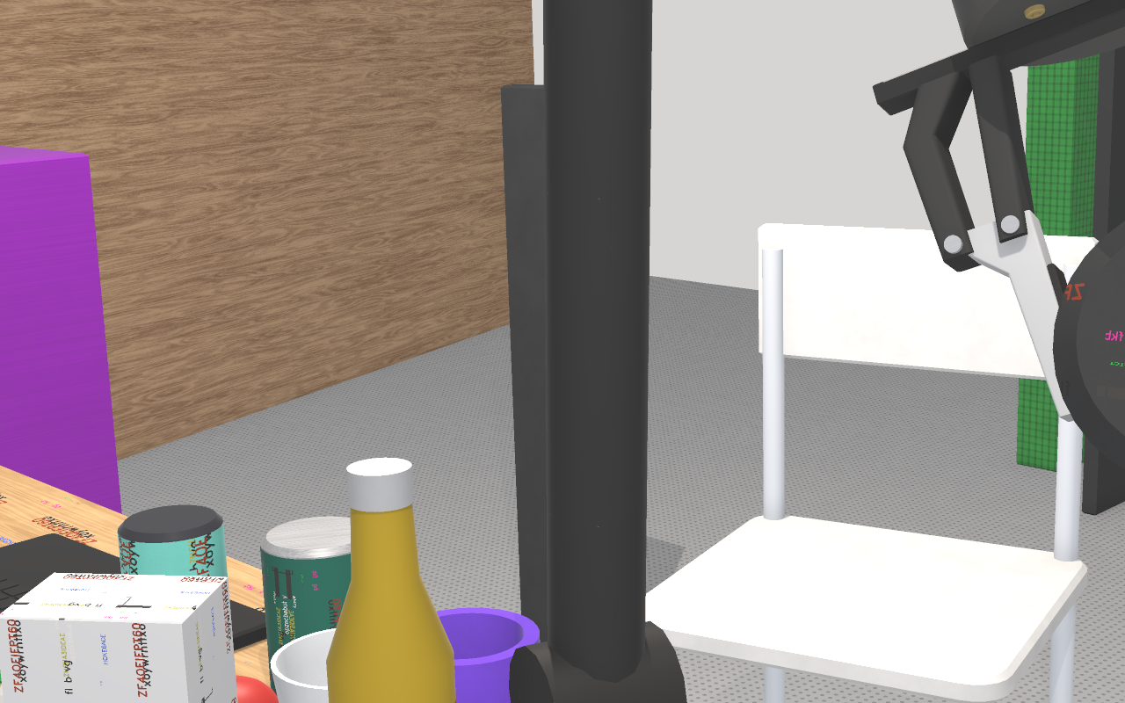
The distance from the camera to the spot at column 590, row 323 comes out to 697 mm.
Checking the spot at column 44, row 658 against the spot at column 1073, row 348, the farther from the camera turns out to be the spot at column 44, row 658.
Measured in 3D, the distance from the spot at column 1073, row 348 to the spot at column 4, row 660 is 582 mm.
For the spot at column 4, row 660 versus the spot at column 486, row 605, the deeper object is the spot at column 486, row 605.
